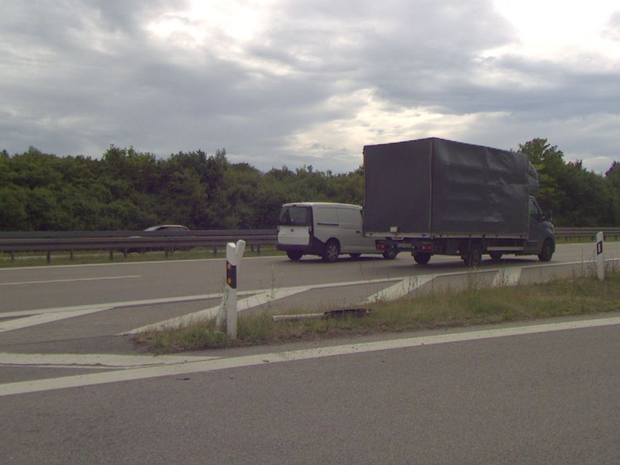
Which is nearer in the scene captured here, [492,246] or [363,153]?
[363,153]

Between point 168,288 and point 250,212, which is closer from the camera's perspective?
point 168,288

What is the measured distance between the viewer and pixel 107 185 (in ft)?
130

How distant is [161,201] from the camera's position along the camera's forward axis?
41374mm

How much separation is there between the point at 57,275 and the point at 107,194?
2834 cm

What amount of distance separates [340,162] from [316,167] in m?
0.75

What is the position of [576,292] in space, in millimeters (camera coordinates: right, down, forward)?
(4189, 902, 10146)

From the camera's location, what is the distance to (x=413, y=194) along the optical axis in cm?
1577

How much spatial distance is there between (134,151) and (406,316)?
135ft

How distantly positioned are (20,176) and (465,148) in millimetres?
30493

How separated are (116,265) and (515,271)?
970cm

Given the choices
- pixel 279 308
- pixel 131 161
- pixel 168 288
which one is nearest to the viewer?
pixel 279 308

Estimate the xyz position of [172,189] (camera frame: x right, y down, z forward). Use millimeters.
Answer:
(-10133, -3102, 44314)

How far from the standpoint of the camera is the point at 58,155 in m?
40.8

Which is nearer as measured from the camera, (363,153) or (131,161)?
(363,153)

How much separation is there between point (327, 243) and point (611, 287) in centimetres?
876

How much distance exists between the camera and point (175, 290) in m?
10.4

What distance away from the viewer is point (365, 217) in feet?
50.4

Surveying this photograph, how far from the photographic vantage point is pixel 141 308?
8.33 m

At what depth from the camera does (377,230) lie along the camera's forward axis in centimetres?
1518

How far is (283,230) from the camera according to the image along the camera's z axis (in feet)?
58.5

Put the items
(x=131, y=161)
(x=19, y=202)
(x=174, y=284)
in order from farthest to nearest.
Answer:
(x=131, y=161) → (x=19, y=202) → (x=174, y=284)

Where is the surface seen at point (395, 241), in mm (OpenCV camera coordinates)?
(2139, 196, 15730)
